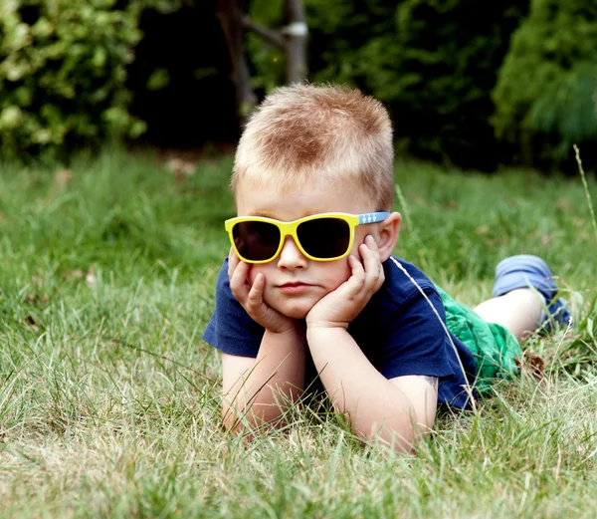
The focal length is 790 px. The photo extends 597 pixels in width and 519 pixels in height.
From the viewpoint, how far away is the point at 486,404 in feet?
7.03

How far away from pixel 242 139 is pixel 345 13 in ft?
21.6

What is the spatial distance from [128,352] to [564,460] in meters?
1.46

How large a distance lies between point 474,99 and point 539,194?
2.08m

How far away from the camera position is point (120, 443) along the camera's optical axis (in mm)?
1950

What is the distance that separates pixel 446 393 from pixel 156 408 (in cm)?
81

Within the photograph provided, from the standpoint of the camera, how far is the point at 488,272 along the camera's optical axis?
3.90 meters

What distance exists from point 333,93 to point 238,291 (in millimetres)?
687

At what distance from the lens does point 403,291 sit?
2184 mm

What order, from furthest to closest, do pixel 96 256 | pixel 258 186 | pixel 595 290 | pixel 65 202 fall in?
pixel 65 202 > pixel 96 256 > pixel 595 290 > pixel 258 186

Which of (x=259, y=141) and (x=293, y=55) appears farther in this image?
(x=293, y=55)

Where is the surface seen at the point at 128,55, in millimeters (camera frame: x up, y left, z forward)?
(1706, 1419, 6613)

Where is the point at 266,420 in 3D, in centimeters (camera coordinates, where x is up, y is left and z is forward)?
(-45, 9, 218)

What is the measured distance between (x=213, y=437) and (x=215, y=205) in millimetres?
3556

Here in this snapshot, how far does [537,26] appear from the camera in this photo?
7.01 m

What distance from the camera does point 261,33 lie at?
6.54 m

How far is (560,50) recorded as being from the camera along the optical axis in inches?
271

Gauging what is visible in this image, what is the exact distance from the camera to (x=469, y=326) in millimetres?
2633

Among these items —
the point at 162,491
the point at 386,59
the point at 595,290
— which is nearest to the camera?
the point at 162,491

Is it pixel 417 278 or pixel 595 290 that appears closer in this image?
pixel 417 278

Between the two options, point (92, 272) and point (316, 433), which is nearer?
point (316, 433)

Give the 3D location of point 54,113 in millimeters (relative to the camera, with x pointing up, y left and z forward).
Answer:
(1159, 1936, 6266)

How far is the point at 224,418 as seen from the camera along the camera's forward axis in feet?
6.98
